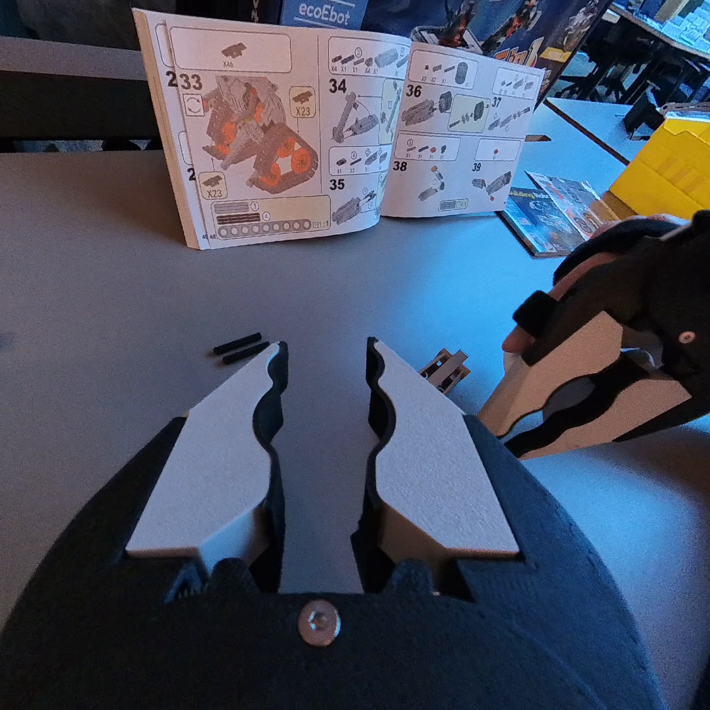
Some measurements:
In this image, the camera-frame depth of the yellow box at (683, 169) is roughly 0.543m.
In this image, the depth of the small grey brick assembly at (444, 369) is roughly 0.236m.
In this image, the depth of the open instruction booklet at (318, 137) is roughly 0.260m.
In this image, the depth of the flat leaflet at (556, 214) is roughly 0.492m.
